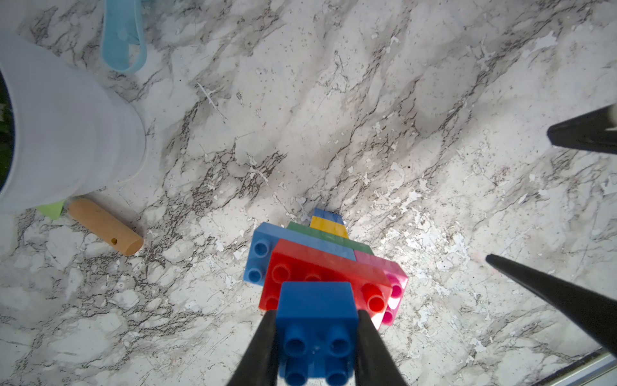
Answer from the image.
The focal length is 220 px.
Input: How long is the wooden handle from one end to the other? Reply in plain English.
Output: That's around 85 mm.
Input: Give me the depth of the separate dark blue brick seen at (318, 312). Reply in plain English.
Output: I'd say 73 mm.
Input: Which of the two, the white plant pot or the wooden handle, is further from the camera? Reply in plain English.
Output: The wooden handle is the more distant one.
